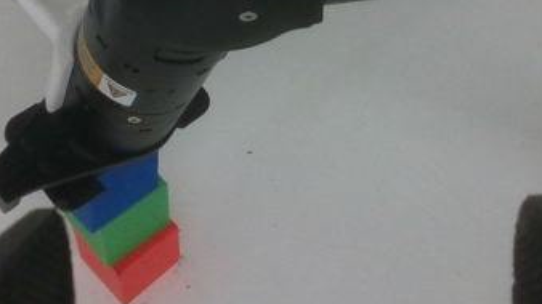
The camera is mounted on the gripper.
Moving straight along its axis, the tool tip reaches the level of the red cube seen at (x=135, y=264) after 29.1cm.
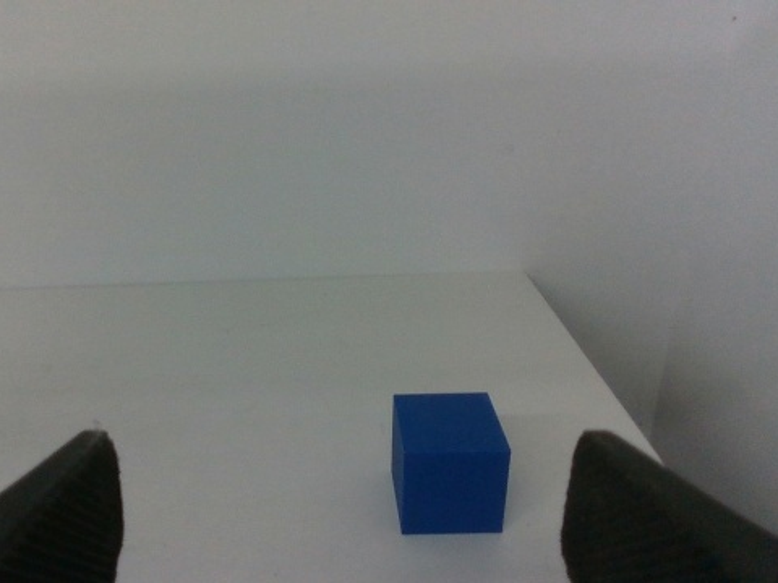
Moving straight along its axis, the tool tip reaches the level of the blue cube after 19.2cm.
